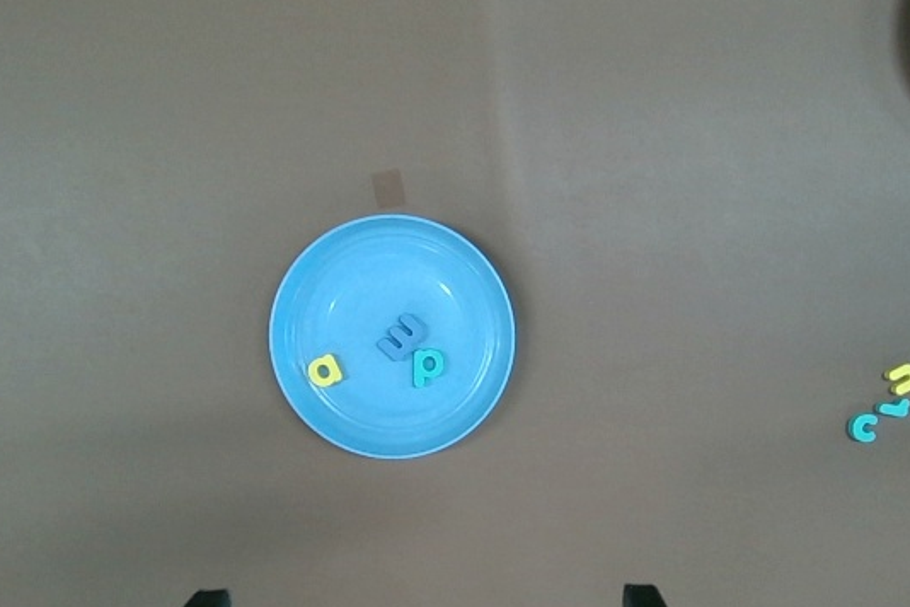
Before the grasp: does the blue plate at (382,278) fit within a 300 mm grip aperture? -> Yes
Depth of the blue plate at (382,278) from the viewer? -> 54.7 cm.
